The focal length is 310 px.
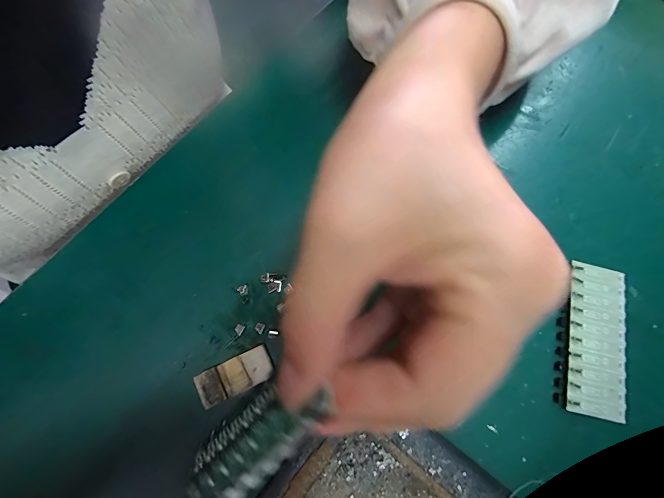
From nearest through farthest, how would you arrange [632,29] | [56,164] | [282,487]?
[282,487] → [56,164] → [632,29]

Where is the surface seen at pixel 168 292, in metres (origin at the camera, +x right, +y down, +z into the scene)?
(-0.093, 0.025, 0.178)

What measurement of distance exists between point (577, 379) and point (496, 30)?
0.17 m

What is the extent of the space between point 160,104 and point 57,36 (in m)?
0.06

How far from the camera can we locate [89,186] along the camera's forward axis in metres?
0.21

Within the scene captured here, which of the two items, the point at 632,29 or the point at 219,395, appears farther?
the point at 632,29

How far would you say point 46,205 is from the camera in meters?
0.20

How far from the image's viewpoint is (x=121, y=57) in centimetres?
18.0

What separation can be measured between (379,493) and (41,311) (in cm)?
20.8

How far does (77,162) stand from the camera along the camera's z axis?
19.5 cm

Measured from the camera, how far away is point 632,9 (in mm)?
226

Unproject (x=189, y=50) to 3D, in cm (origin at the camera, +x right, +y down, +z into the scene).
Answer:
(-9.3, -13.0, 20.5)

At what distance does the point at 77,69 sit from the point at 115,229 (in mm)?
89

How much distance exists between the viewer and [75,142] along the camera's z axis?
0.19 m

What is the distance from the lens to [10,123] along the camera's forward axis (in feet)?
0.54

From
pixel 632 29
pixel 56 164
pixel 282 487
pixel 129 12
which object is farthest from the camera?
pixel 632 29

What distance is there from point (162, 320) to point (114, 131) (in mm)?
125

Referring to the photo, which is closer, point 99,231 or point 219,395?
point 219,395

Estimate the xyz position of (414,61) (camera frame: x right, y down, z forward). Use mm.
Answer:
(29, -66, 110)

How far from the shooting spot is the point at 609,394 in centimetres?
16.4

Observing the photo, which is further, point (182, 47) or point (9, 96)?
point (182, 47)

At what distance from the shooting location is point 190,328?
17.5 cm

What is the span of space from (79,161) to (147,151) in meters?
0.04
